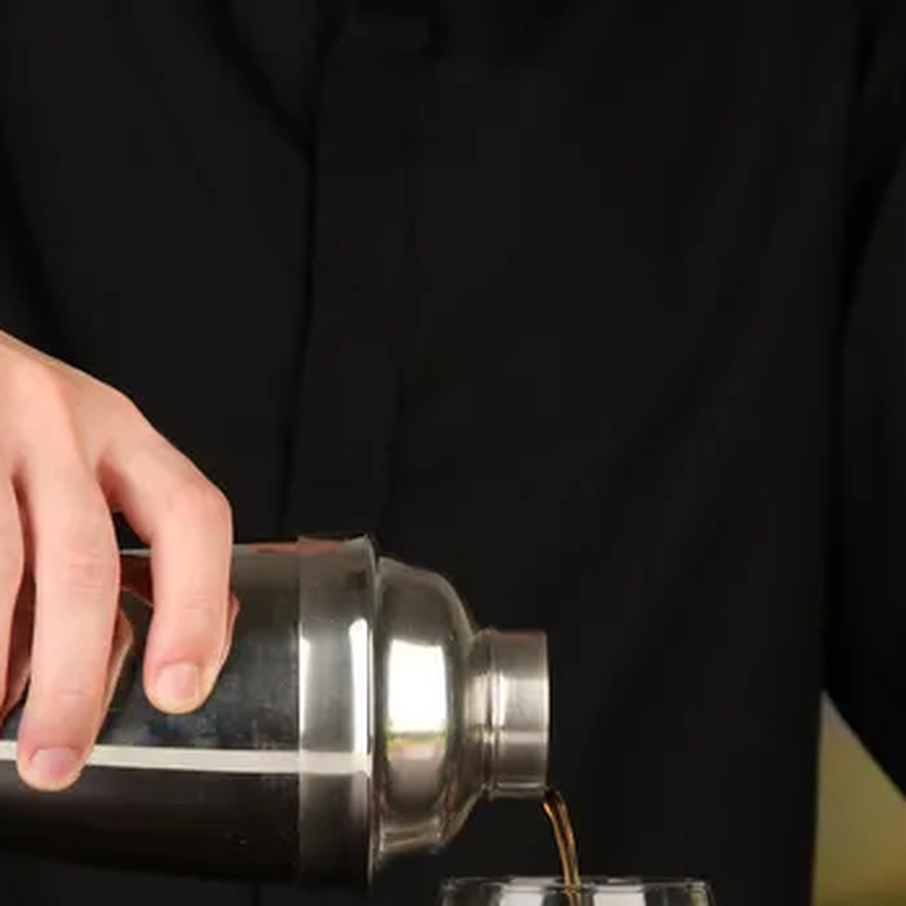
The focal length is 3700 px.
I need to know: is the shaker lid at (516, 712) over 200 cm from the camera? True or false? False
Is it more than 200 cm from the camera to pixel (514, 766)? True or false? False
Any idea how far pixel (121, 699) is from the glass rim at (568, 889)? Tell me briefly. Looks like 12.2 cm.
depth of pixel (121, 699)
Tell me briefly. The depth is 87.9 cm.
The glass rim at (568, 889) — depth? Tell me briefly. Around 91.0 cm.
